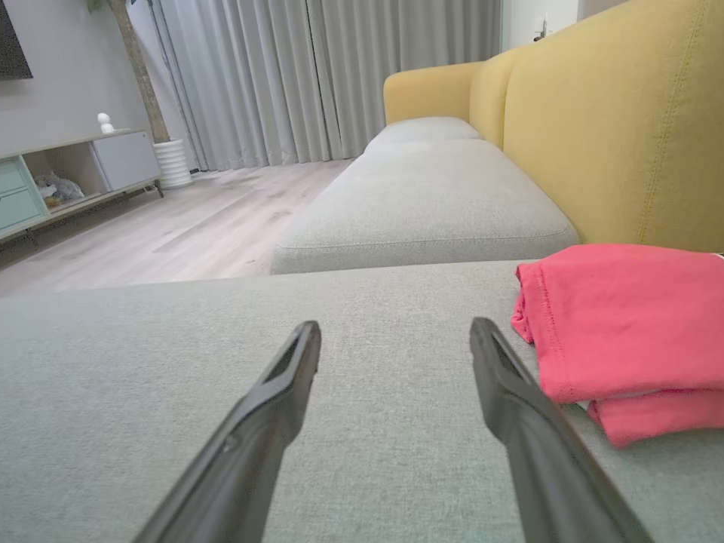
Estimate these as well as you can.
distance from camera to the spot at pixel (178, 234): 2.04 meters
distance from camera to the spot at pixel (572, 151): 0.70 meters
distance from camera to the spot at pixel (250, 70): 3.57 meters
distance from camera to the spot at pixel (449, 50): 3.25 meters
